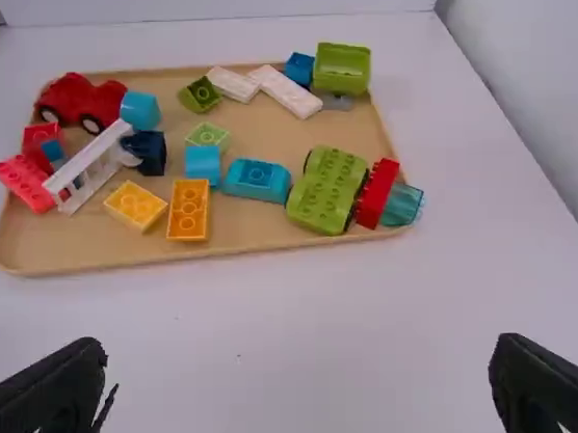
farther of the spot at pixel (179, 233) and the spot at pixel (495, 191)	spot at pixel (495, 191)
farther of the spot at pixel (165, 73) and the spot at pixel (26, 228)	spot at pixel (165, 73)
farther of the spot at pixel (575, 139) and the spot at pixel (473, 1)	spot at pixel (473, 1)
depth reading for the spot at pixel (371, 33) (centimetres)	59
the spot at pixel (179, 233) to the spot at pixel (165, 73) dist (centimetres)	25
